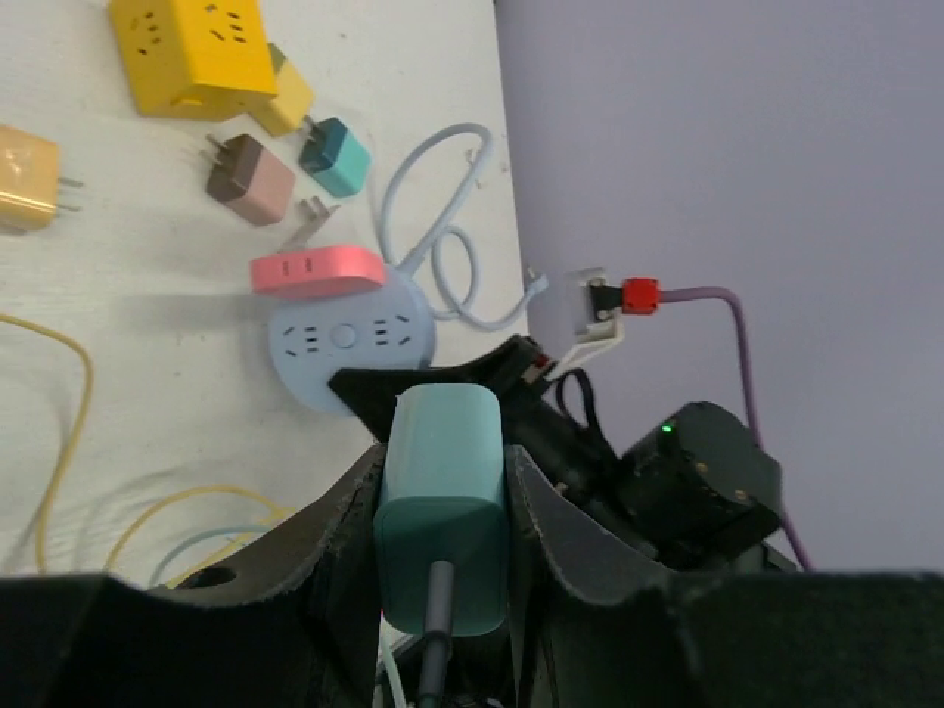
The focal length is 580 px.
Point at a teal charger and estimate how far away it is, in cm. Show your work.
Location: (440, 512)
Edges: (378, 509), (505, 509)
Span in the image = 505 − 378 = 127 px
Physical span ≈ 2.5 cm
Depth = focal length × physical span / span in the image = 580 × 2.5 / 127 = 11.4 cm
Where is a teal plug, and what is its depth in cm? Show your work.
Location: (335, 158)
Edges: (310, 133), (361, 184)
Span in the image = √((361 − 310)² + (184 − 133)²) = 72 px
Physical span ≈ 5.1 cm
Depth = focal length × physical span / span in the image = 580 × 5.1 / 72 = 41.1 cm
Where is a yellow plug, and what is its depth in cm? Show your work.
Location: (198, 62)
Edges: (123, 60), (270, 60)
Span in the image = 270 − 123 = 147 px
Physical span ≈ 7.8 cm
Depth = focal length × physical span / span in the image = 580 × 7.8 / 147 = 30.8 cm
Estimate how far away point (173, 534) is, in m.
0.329
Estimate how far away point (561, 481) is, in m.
0.316
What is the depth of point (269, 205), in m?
0.371
